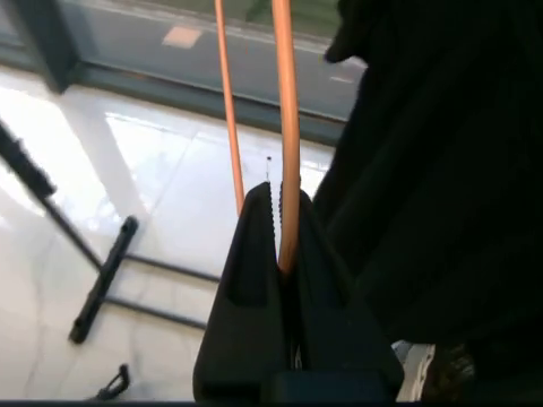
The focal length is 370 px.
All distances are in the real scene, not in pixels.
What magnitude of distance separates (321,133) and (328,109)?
9.1cm

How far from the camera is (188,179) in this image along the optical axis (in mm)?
1273

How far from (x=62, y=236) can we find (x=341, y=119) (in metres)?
1.037

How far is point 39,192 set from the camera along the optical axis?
0.691 meters

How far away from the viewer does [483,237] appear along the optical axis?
13.69 inches

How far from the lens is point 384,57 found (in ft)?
1.405

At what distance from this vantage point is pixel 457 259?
379mm

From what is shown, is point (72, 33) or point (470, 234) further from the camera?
point (72, 33)

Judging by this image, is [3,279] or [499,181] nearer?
[499,181]

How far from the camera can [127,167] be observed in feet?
4.195

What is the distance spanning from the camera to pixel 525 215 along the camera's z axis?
30.8 centimetres

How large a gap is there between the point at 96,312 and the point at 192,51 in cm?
92.0

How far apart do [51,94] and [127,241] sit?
0.772 m

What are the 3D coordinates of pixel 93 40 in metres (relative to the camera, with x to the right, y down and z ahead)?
(-0.676, -0.622, 1.336)

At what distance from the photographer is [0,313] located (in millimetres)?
998

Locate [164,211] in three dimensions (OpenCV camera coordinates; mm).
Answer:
(-357, 28, 1205)

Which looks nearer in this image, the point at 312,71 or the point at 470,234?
the point at 470,234

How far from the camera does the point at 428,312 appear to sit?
1.404ft

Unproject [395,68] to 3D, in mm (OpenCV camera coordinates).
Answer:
(138, -151, 418)

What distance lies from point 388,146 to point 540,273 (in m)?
0.198

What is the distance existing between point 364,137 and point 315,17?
2.397 ft
